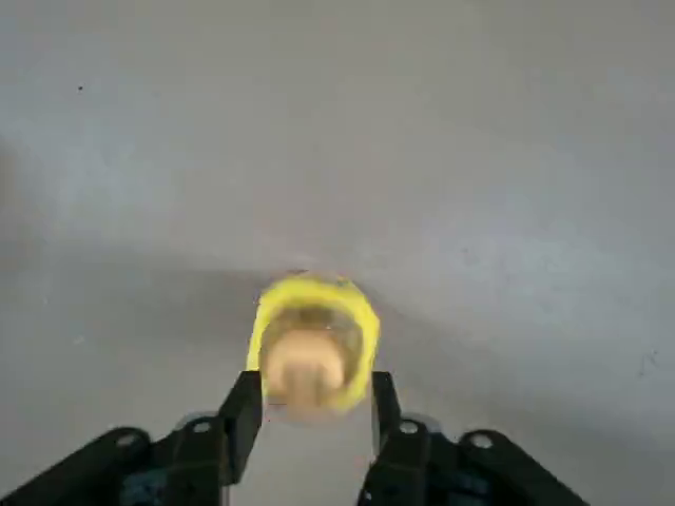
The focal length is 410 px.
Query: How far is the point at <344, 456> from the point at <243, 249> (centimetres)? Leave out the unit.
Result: 20.6
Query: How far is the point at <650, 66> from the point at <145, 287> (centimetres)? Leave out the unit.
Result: 50.2
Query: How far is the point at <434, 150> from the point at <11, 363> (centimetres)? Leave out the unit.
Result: 41.8
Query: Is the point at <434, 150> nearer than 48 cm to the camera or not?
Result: yes
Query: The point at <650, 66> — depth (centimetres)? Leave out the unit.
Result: 37.6
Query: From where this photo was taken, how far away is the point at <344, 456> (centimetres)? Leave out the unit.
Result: 36.5
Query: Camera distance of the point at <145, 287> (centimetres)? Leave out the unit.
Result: 35.9
